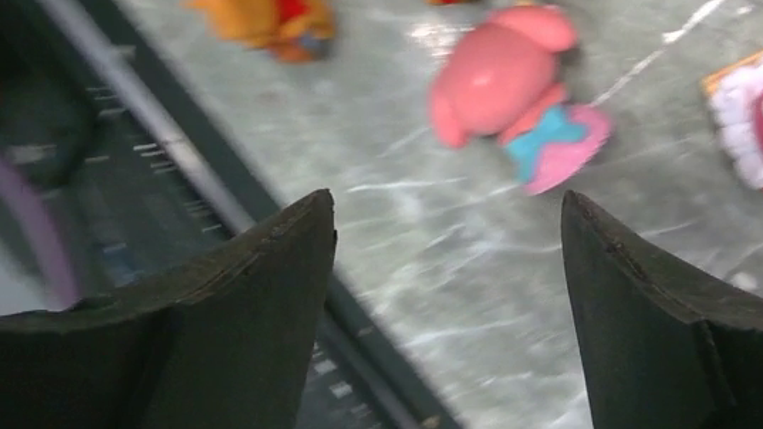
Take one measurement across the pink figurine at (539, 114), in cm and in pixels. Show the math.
Real size ≈ 5.9 cm
Edges: (463, 38), (586, 161)
Size in pixels = √((586 - 463)² + (161 - 38)²) = 174 px
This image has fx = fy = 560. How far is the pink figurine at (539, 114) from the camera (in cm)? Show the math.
Distance from the camera = focal length · real size / size in pixels = 560 · 5.9 / 174 = 19.0 cm
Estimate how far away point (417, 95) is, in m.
0.228
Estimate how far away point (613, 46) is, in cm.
20.2
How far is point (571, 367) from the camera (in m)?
0.227
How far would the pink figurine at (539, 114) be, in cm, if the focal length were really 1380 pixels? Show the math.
Distance from the camera = focal length · real size / size in pixels = 1380 · 5.9 / 174 = 46.8 cm
